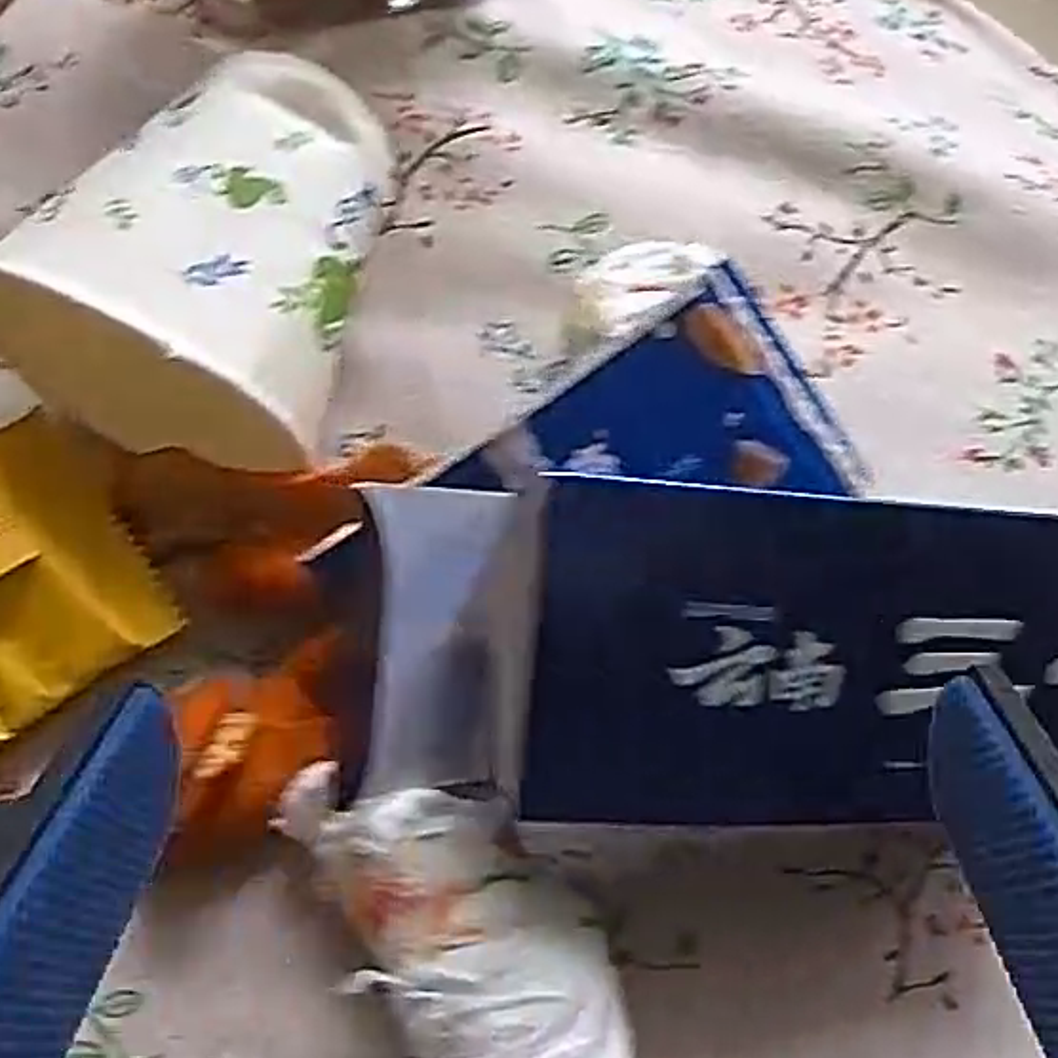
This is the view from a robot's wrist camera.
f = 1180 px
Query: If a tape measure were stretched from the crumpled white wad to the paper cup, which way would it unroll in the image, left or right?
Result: Left.
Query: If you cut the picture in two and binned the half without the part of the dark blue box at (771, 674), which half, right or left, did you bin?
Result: Left.
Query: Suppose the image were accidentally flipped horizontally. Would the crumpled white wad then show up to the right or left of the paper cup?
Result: Left.
